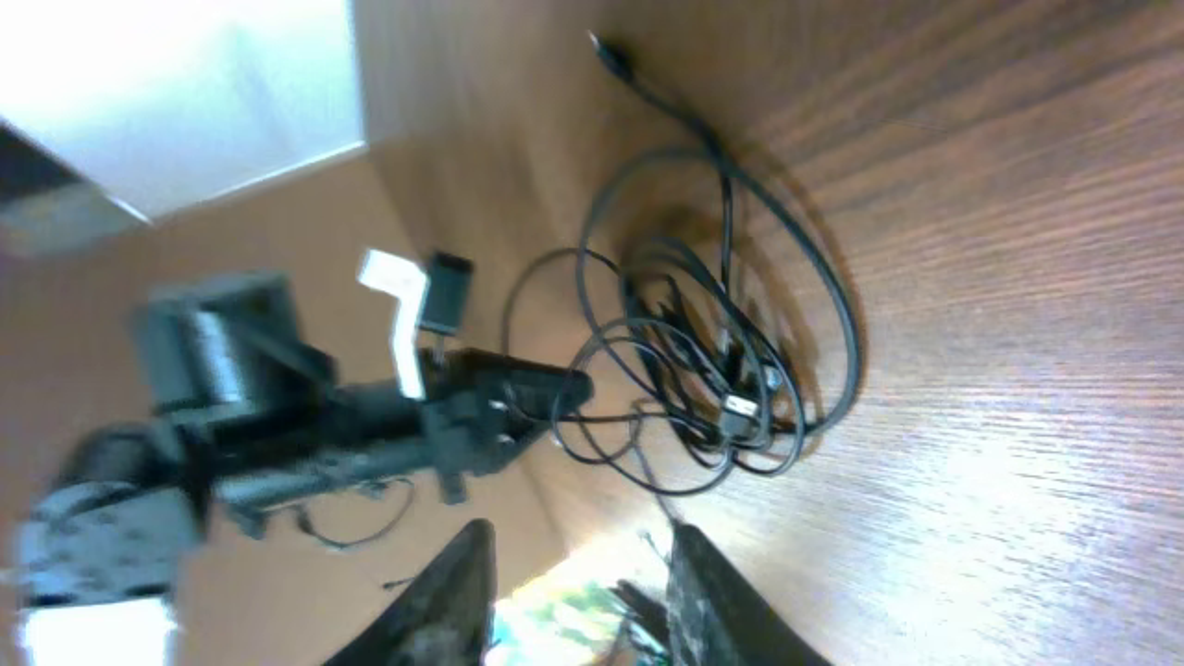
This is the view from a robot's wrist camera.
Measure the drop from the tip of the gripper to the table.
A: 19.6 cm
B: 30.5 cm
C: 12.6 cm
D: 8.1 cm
C
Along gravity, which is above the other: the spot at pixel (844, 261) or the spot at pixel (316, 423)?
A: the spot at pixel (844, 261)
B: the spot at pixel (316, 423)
B
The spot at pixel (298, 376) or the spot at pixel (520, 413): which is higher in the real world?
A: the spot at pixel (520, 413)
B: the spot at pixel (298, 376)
B
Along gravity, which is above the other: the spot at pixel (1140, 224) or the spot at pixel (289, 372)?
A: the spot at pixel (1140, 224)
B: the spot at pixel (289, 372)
B
